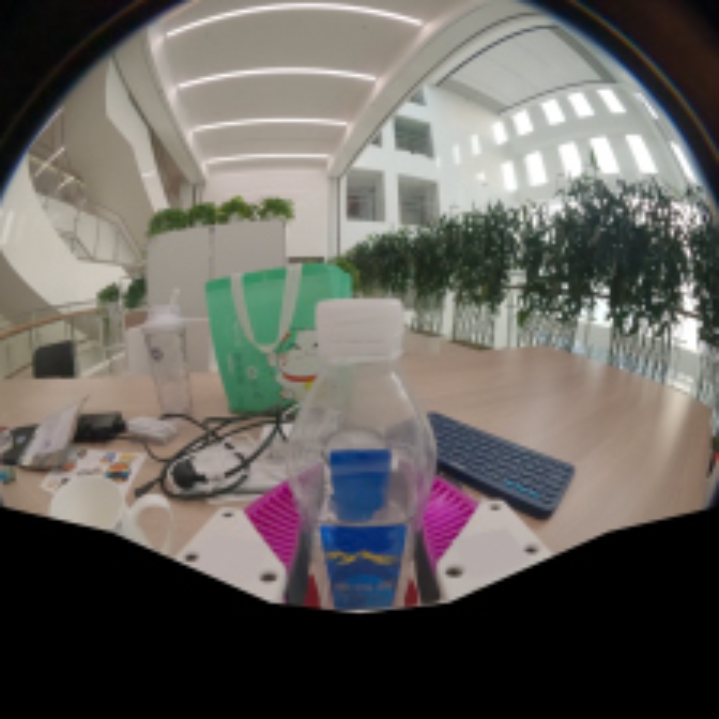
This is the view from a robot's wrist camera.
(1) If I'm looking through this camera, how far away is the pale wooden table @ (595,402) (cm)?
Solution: About 46.0 centimeters.
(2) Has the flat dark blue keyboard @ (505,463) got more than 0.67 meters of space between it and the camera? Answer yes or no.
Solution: No.
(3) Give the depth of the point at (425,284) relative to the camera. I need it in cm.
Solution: About 344.1 centimeters.
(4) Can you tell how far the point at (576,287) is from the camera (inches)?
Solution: About 68.8 inches.
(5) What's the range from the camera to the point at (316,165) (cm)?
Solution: About 700.2 centimeters.
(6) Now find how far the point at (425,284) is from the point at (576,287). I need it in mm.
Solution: About 1981 millimeters.
